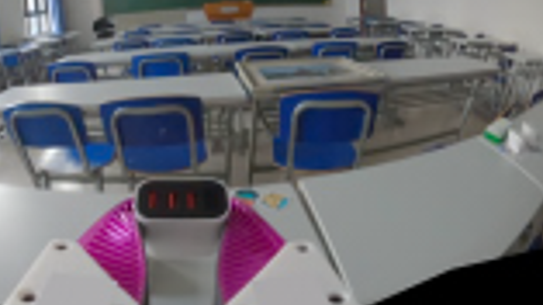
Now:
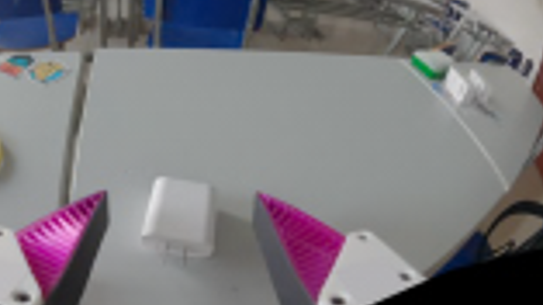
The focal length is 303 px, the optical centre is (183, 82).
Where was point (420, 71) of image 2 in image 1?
[490, 140]
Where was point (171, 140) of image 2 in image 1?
[377, 229]
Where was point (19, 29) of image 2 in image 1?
[159, 154]
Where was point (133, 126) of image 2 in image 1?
[354, 226]
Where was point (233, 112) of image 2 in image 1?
[400, 206]
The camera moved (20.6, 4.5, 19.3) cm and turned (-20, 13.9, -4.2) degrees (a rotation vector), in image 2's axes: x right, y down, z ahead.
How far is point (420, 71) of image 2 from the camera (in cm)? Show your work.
Match in image 1: (490, 140)
Lens distortion: too large to triangulate
Estimated depth: about 49.1 cm
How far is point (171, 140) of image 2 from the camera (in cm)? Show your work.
Match in image 1: (377, 229)
Lens distortion: too large to triangulate
Estimated depth: about 29.5 cm
